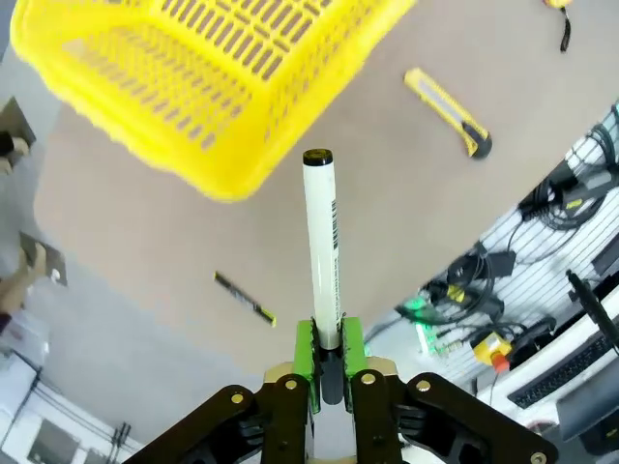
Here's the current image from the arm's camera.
How far does the spot at x=205, y=188 lie from the point of view of this shot?
[A] 425 millimeters
[B] 1312 millimeters
[C] 242 millimeters
[D] 747 millimeters
Answer:
[C] 242 millimeters
How much distance separates the camera from the spot at x=125, y=39?
[A] 270 millimeters
[B] 153 millimeters
Answer:
[A] 270 millimeters
Is the spot at x=286, y=229 nearer than 1000 millimeters to the camera or not?
[A] No
[B] Yes
Answer:
[B] Yes
How far back from the lens is the spot at x=164, y=28?
[A] 329 millimeters
[B] 558 millimeters
Answer:
[A] 329 millimeters
Please give distance of the spot at x=164, y=28 from the spot at x=205, y=188.
[A] 397 millimeters
[B] 238 millimeters
[C] 663 millimeters
Answer:
[B] 238 millimeters
Tell which is farther away: the spot at x=294, y=290 or the spot at x=149, y=363.
[A] the spot at x=149, y=363
[B] the spot at x=294, y=290
Answer:
[A] the spot at x=149, y=363
How far is the spot at x=456, y=153 from me, looking through this camera?
[A] 86 millimeters
[B] 242 millimeters
[C] 407 millimeters
[D] 144 millimeters
Answer:
[C] 407 millimeters
